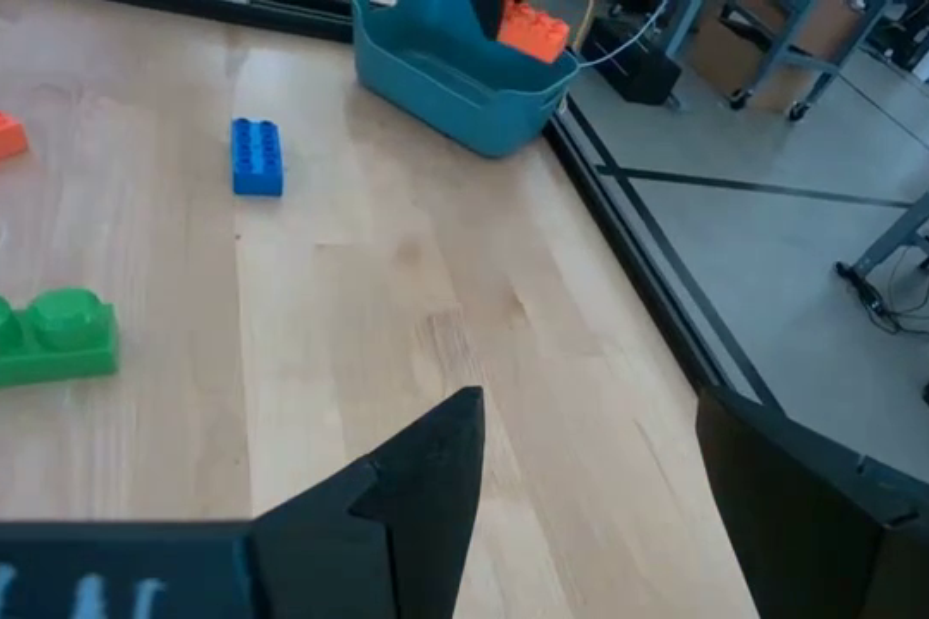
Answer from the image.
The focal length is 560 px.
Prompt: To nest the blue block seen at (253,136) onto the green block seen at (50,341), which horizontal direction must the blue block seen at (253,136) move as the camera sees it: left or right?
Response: left

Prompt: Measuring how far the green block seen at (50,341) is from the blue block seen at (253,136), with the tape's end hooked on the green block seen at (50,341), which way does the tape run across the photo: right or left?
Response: right

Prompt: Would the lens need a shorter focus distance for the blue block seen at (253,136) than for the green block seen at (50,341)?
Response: no

